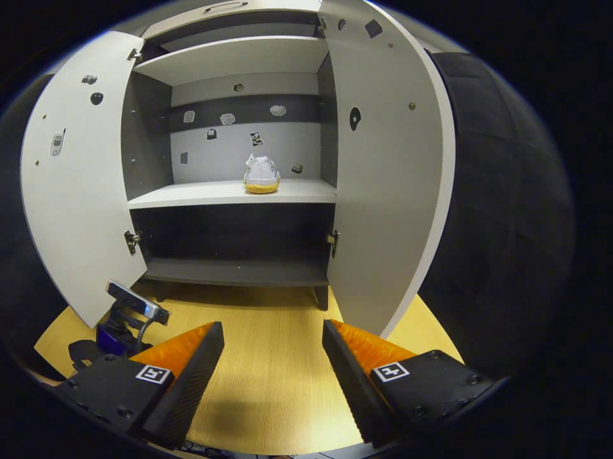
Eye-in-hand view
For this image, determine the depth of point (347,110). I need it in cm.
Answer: Its depth is about 26.3 cm.
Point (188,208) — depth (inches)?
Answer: It's about 23.1 in away.
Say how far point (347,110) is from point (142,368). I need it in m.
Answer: Estimated: 0.384 m.
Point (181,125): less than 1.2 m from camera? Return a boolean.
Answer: True
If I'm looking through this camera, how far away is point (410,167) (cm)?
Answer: Approximately 15.3 cm.
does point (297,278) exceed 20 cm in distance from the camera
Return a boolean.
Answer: True
